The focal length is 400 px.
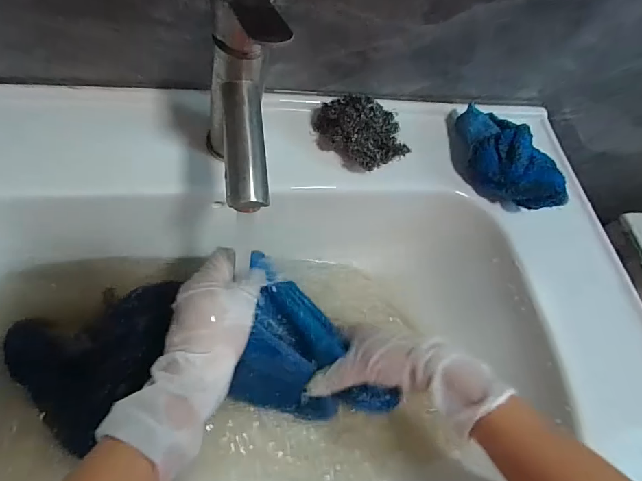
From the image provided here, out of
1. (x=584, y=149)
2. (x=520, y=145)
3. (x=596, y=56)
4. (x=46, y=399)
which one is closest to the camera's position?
(x=46, y=399)

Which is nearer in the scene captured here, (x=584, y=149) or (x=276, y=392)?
(x=276, y=392)

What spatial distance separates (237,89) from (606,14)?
396 mm

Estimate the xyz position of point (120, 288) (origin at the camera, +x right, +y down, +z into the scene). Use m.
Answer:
(-0.219, 0.052, 0.427)

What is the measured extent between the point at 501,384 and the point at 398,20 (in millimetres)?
377

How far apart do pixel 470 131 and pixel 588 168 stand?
430mm

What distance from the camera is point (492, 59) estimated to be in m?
0.454

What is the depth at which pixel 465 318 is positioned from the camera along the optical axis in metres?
0.470

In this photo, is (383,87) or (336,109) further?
(383,87)

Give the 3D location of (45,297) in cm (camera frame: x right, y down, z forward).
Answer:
(-27.8, 5.7, 39.2)

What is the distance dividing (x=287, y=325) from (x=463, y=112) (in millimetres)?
327

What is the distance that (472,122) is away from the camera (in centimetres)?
45.9

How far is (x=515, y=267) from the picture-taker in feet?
1.435

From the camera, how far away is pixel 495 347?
1.472 ft

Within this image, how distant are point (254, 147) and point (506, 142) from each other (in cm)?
28.1

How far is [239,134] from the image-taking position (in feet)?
0.929

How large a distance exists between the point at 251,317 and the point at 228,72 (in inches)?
7.58

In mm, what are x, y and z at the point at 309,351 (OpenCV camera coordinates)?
(-12, 106, 397)

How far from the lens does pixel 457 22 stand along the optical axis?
1.284 ft

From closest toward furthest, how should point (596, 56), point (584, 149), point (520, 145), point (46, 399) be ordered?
point (46, 399)
point (520, 145)
point (596, 56)
point (584, 149)

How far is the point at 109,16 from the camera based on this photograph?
31.8 cm

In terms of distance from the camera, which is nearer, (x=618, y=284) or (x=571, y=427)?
(x=571, y=427)

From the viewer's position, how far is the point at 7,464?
13.32 inches
